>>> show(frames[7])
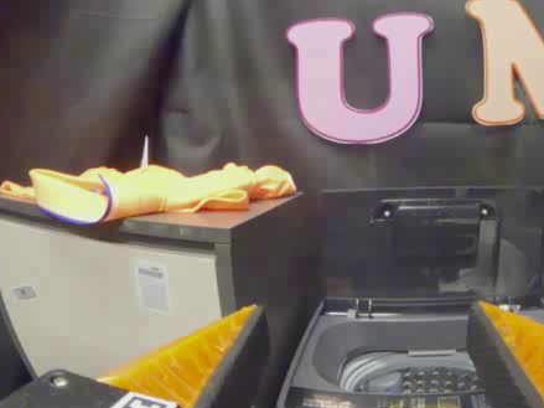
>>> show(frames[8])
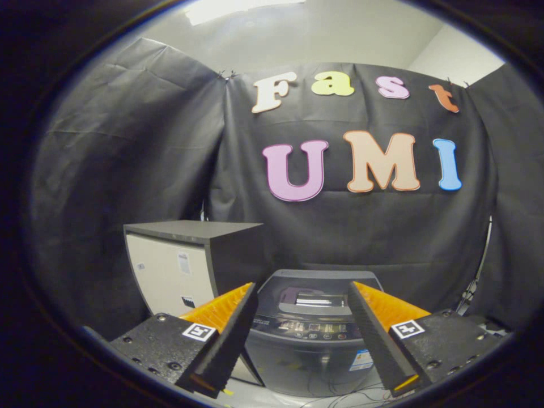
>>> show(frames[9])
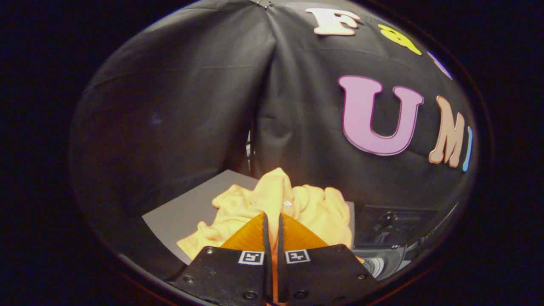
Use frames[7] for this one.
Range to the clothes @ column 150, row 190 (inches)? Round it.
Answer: 16 inches.
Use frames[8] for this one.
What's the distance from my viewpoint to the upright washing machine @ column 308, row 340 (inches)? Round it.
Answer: 11 inches from the camera.
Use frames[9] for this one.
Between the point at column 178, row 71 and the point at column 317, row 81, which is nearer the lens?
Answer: Pretty sure it's the point at column 178, row 71.
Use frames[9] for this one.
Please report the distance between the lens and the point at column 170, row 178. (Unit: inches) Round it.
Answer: Estimated at 13 inches.
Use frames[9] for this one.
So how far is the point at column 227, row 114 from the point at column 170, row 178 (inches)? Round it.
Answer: It's about 11 inches.
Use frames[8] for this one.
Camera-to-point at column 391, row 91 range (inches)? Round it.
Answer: 25 inches, roughly.
